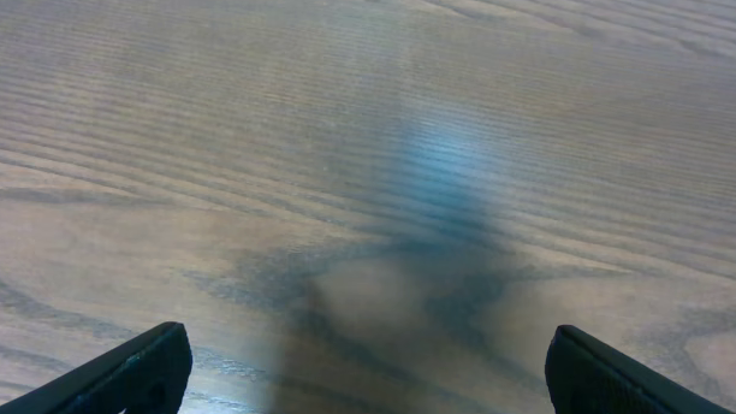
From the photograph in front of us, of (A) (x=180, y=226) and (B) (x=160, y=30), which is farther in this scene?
(B) (x=160, y=30)

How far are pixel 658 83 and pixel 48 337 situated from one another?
39.1cm

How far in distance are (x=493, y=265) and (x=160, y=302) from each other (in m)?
0.17

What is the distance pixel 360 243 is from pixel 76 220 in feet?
0.48

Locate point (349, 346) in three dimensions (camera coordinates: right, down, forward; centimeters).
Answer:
(-0.9, 6.6, 18.5)

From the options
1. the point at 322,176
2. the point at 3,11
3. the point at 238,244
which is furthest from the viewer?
the point at 3,11

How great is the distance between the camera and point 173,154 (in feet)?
0.72

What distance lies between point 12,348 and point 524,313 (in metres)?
0.24

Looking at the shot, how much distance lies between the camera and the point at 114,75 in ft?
0.79

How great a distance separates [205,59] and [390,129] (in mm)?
129

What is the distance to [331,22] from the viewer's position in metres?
0.27

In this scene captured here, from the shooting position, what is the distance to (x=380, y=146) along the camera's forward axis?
233 mm

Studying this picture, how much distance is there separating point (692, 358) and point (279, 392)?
0.20 m

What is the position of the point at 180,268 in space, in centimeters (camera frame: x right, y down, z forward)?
(-9.4, 3.1, 19.4)

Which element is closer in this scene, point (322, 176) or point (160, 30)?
point (322, 176)

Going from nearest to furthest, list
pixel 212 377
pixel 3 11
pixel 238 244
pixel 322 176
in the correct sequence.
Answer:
pixel 212 377, pixel 238 244, pixel 322 176, pixel 3 11

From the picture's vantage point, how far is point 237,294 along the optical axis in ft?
0.63

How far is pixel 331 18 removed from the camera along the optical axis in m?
0.27

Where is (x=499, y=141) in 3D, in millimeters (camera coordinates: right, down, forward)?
(81, -40, 241)

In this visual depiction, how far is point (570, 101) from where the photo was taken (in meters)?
0.26

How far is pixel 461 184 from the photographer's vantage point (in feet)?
0.74

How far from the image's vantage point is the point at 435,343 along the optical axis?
18.8 cm

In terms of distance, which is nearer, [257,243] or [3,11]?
[257,243]
